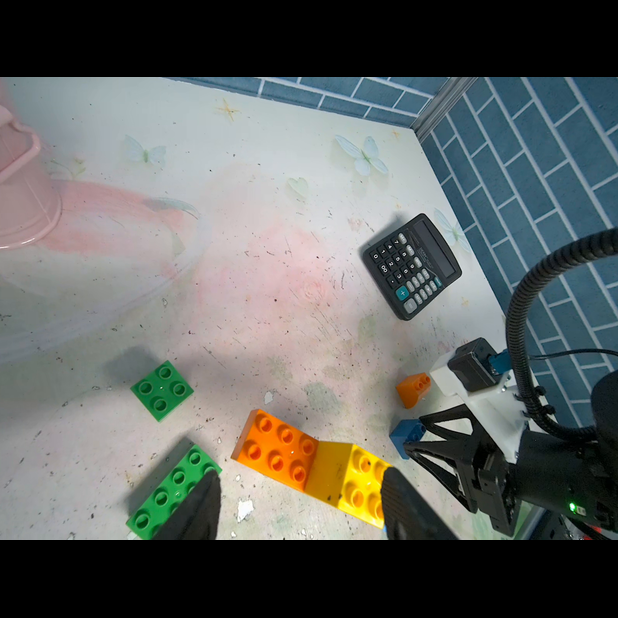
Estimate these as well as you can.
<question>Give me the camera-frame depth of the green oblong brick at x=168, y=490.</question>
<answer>18.6 cm</answer>
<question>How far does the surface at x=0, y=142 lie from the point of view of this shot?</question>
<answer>16.1 cm</answer>
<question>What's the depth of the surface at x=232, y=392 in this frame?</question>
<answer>25.0 cm</answer>
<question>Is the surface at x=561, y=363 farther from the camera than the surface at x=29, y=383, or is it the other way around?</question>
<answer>The surface at x=561, y=363</answer>
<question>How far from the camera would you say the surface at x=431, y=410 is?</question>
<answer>36.5 cm</answer>
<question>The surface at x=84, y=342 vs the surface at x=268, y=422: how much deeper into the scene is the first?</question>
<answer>4.9 cm</answer>
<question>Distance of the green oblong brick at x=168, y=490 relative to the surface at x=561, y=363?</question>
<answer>71.6 cm</answer>
